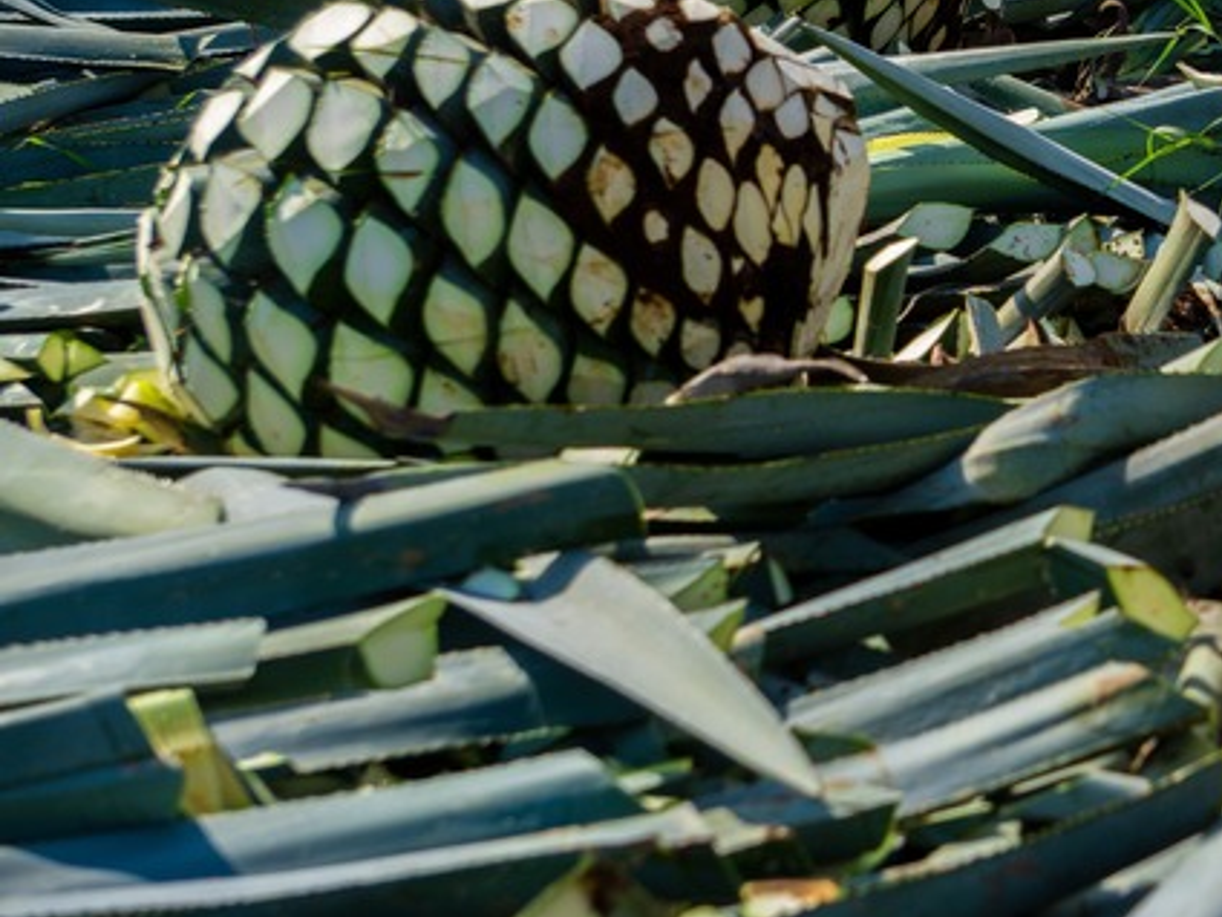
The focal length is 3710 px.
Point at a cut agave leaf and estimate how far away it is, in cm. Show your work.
Location: (727, 422)
Edge pixels: (427, 433), (1010, 405)
Apparent span = sqrt((1010 - 427)^2 + (433 - 405)^2) = 584 px
Actual span: about 45.3 cm
Distance from the camera = focal length * actual span / apparent span = 3710 * 45.3 / 584 = 287.8 cm
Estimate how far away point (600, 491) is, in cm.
272.8
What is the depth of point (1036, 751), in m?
2.54
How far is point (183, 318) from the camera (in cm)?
310.6
